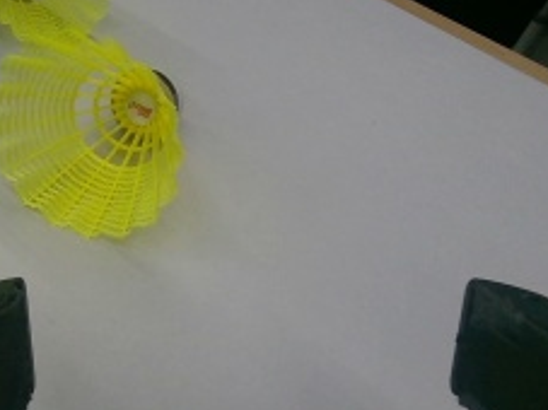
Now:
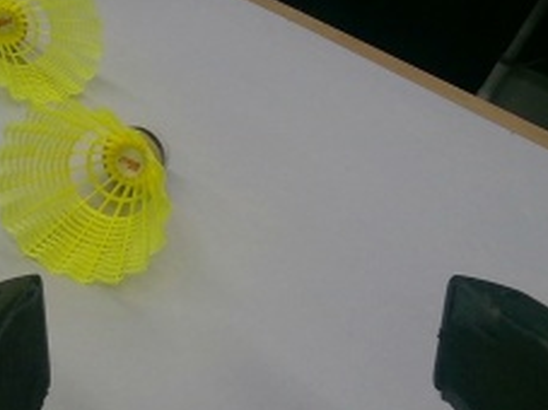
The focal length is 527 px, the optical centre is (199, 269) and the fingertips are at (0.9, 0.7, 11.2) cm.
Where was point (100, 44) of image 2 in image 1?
out of view
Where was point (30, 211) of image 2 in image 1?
[31, 157]
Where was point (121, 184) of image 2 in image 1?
[131, 132]
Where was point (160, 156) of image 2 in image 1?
[174, 102]
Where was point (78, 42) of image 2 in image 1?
out of view
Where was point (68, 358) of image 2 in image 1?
[69, 317]
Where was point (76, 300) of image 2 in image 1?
[79, 255]
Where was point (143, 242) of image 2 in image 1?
[153, 193]
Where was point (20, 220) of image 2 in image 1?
[20, 167]
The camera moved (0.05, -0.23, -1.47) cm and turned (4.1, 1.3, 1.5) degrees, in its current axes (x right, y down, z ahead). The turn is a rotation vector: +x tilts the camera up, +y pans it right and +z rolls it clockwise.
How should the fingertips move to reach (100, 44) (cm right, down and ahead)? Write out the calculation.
In image 1: out of view, so can't triangulate
Depth by eye: about 28.0 cm
Right of the camera: about -5.3 cm
Down from the camera: about -12.1 cm
From the fingertips = (right, down, depth) - fingertips = (-5.3, -12.1, 28.0) - (0.9, 0.7, 11.2) = (-6.2, -12.8, 16.8) cm
Would the fingertips close on that exact spot? no
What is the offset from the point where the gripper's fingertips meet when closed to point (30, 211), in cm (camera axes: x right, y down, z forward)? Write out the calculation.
In image 1: (31, 157)
Lens distortion: small
With the camera's turn undone = (31, 157) rotated by (-4.1, -1.3, -1.5) degrees = (17, 200)
Parallax in x = 17 - 30 = -13 px
Pixels from centre = 17 - 199 = -182 px
Depth = (focal length * move right - pixels from centre * move ahead) / parallax = (527 * 0.05 - (-182) * (-1.47)) / (-13) = (26.35 - 267.54) / (-13) = -241.19 / (-13) = 18.6 cm
Right of the camera = (x - centre x) * depth / focal length = (30 - 199) * 18.6 / 527 = -6.0 cm
Down from the camera = (y - centre y) * depth / focal length = (211 - 269) * 18.6 / 527 = -2.0 cm
From the fingertips = (right, down, depth) - fingertips = (-6.0, -2.0, 18.6) - (0.9, 0.7, 11.2) = (-6.9, -2.7, 7.4) cm
Would the fingertips close on that exact spot? no
